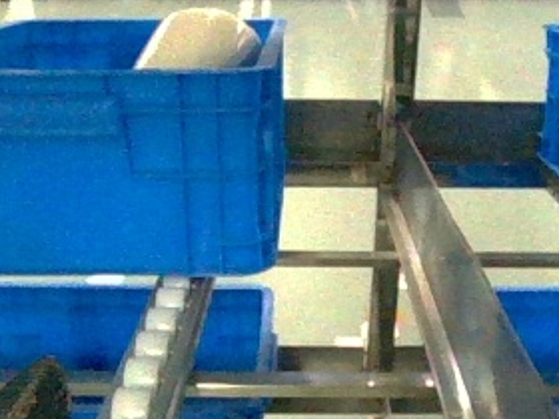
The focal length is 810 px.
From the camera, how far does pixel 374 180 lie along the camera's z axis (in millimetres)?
982

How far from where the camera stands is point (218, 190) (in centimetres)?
61.0

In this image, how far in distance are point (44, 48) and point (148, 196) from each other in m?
0.439

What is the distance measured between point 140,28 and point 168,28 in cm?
8.1

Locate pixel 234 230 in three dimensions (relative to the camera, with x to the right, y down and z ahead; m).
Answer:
(-0.034, 0.016, 0.623)

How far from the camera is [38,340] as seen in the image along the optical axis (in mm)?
1203

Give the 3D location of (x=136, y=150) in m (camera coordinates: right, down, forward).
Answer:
(-0.103, -0.043, 0.598)

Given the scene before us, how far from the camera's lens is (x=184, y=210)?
616mm

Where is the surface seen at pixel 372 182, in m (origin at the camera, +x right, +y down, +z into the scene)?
(0.114, -0.033, 0.983)

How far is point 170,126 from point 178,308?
0.134 m

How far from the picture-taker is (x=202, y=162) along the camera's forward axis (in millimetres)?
603

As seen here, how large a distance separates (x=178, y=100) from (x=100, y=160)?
74 mm

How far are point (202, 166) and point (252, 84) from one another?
73mm

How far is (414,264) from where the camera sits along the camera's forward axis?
0.751 meters

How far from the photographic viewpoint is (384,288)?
3.580 ft

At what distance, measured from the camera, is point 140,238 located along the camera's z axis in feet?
2.044

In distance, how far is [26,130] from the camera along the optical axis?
59.0 centimetres
